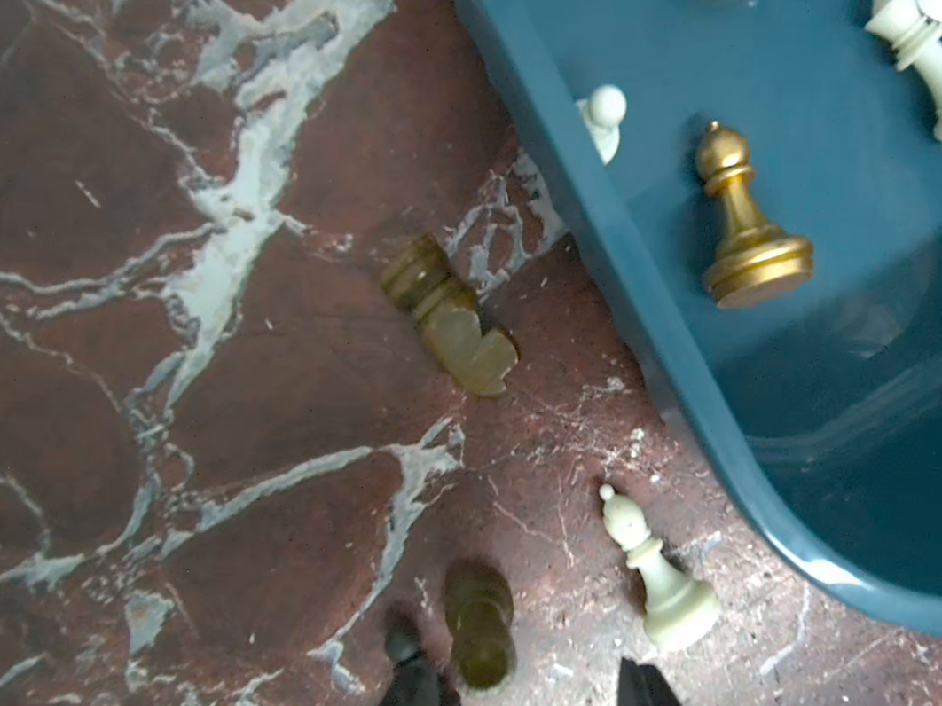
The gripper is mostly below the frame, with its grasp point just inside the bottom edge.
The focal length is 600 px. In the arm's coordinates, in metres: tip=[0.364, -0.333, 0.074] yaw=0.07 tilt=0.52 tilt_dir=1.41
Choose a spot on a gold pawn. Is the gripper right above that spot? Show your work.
Gold pawn: at (766, 260)
Spot straight below the gripper: (499, 581)
Offset right in the image ≈ 0.059 m
Offset up in the image ≈ 0.070 m
Image right, in the arm's axes = (cos(yaw), sin(yaw)) = (cos(0.07), sin(0.07)) = (0.998, 0.070)
Image up, in the arm's axes = (-sin(yaw), cos(yaw)) = (-0.070, 0.998)
Move = offset right × image right + offset up × image up = 0.059 × (0.998, 0.070) + 0.070 × (-0.070, 0.998) = (0.054, 0.074) m
New position = tip + move = (0.364, -0.333) + (0.054, 0.074) = (0.418, -0.259) m
Length of the move = √(0.054² + 0.074²) = 0.092 m
Lined up (within 0.02 m)? 0.092 ≥ 0.02, so no
